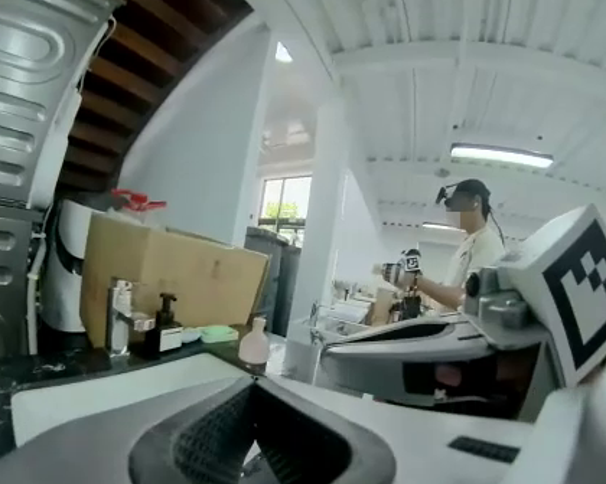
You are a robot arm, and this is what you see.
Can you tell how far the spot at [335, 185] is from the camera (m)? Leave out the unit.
1.796
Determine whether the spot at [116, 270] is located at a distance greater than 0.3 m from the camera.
Yes.
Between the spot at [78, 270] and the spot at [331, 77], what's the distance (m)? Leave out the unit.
2.257
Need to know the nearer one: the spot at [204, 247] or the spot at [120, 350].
spot at [120, 350]
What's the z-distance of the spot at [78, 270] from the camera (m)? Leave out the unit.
0.768
